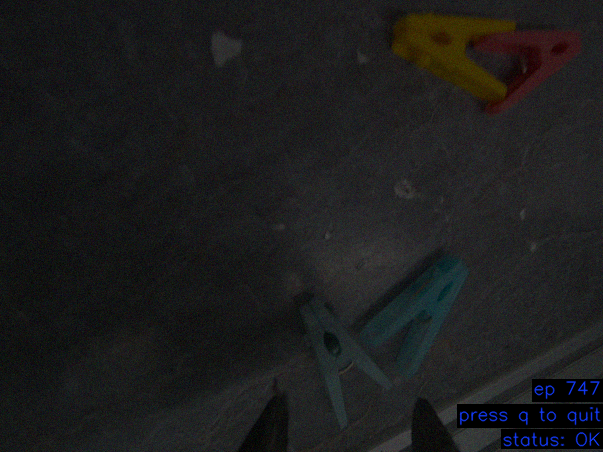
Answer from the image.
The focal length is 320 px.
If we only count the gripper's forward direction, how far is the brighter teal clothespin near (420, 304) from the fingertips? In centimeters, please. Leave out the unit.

4.8

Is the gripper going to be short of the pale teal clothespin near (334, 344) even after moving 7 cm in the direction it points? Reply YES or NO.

NO

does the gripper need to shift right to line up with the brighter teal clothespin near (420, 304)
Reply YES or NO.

YES

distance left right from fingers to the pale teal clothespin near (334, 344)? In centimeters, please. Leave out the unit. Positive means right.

-0.5

